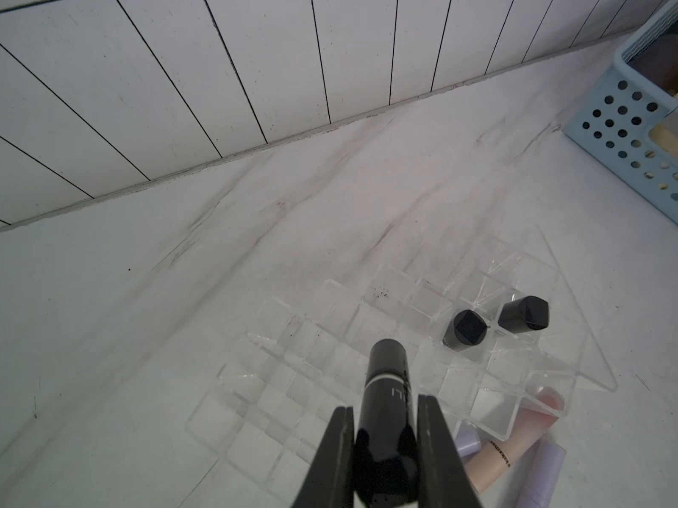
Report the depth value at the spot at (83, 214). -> 29.5 cm
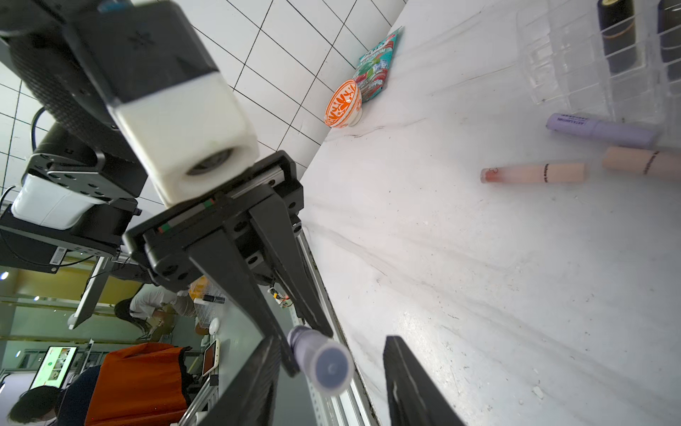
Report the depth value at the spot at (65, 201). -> 25.4 cm
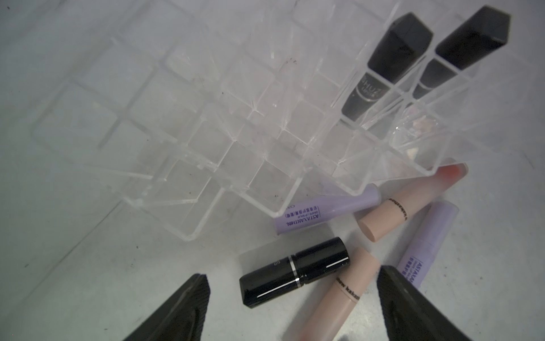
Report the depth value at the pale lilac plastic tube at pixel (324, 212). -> 13.7 cm
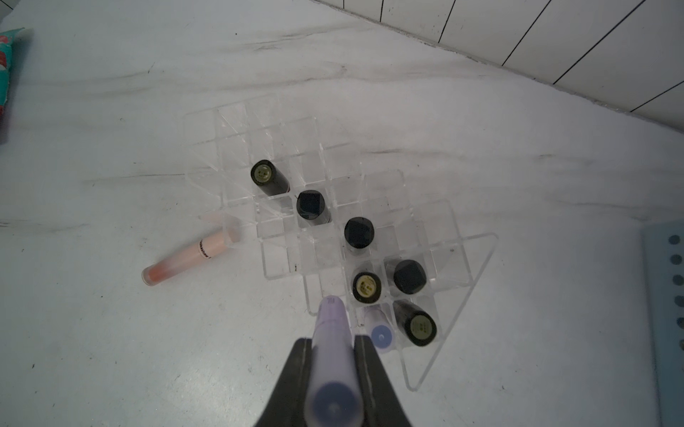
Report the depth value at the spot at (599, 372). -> 19.7 cm
